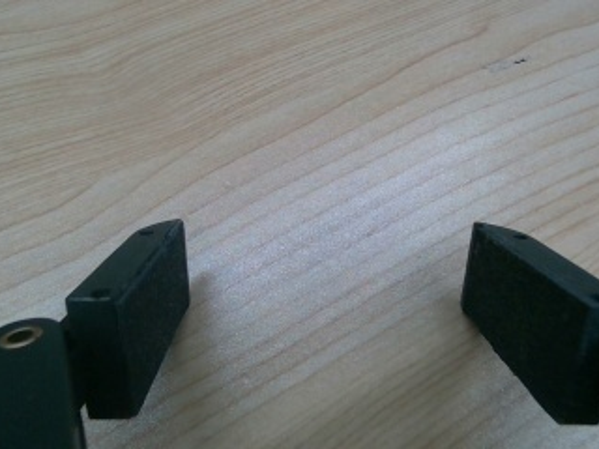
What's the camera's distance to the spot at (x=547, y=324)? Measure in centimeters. 8.8
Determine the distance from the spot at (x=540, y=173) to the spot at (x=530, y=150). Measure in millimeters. 12
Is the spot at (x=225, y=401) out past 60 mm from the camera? Yes.
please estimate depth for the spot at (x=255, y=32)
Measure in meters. 0.213
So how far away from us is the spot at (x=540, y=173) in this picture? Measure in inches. 7.2
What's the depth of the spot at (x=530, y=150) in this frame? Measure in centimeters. 18.8
